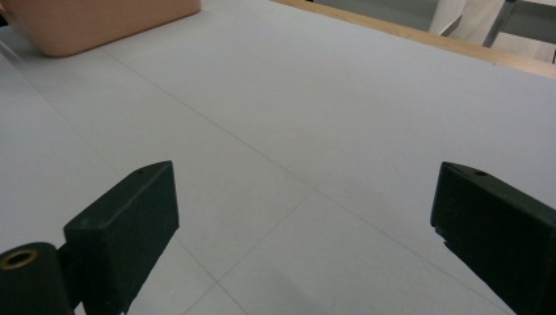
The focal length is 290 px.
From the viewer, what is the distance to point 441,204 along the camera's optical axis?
91 millimetres

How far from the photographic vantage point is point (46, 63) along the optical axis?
351mm

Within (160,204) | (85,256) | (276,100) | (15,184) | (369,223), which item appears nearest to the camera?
(85,256)

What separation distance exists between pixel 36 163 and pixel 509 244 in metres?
0.304

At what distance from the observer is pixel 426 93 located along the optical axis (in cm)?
29.8

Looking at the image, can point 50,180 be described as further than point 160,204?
Yes

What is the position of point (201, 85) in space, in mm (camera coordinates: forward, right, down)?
(314, -83, -79)

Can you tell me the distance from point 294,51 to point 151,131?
210 mm

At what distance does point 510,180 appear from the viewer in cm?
21.4

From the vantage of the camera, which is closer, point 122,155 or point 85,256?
point 85,256

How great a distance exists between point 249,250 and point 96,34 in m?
0.367

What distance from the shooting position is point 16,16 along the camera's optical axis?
1.074 feet

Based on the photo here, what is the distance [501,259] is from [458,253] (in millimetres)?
15

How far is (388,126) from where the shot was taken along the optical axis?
0.261 m

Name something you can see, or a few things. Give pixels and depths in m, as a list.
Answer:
- bin [99, 22]: 0.367 m
- open white sheet [315, 118]: 0.271 m

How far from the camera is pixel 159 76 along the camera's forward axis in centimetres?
32.9

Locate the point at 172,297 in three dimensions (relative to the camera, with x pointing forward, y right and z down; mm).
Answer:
(158, -58, 78)

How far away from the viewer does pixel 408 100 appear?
0.289 meters
